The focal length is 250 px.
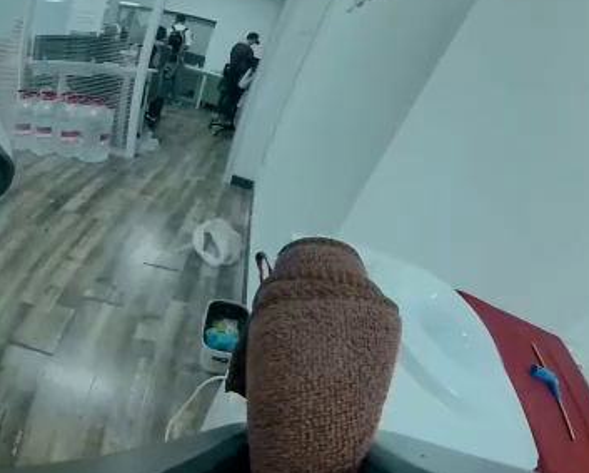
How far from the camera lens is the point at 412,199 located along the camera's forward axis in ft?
1.515

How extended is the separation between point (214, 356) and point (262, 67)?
6.932 feet

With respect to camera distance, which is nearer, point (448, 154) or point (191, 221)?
point (448, 154)

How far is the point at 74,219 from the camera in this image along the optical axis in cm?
125.8

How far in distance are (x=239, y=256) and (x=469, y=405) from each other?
1.486 m

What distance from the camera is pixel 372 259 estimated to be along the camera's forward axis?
28.4 centimetres

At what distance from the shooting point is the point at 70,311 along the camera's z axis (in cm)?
83.1

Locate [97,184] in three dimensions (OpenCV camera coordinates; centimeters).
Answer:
(-142.0, -44.5, 161.5)

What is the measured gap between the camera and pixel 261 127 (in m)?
2.132

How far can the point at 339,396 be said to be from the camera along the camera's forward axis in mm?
62

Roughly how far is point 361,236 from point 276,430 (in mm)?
462

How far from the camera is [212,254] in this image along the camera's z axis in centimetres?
144.7

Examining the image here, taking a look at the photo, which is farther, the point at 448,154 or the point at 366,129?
the point at 366,129

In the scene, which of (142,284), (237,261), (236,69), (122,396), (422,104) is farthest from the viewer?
(236,69)

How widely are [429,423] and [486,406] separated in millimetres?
86

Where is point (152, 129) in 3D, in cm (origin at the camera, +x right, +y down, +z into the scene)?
(-173.4, -140.0, 293.8)

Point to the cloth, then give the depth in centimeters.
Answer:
(316, 355), 6.9 centimeters

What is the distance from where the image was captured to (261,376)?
2.79 inches
